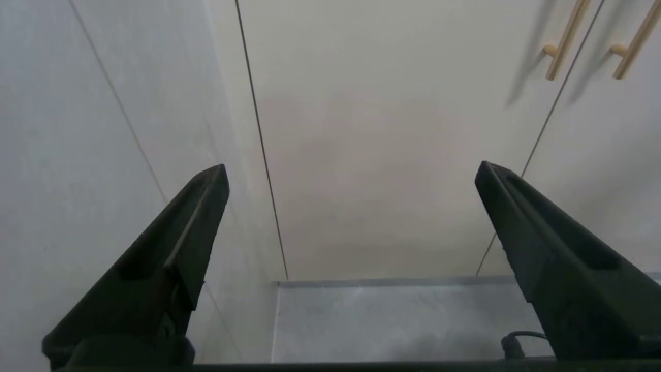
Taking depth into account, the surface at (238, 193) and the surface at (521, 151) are 406 millimeters apart.
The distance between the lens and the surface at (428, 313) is 729 millimeters.
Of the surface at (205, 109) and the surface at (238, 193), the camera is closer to the surface at (205, 109).
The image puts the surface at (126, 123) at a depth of 194 millimeters.
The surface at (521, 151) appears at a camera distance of 482 millimeters.
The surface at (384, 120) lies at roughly 439 millimeters from the camera.
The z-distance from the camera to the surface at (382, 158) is 483 millimeters.
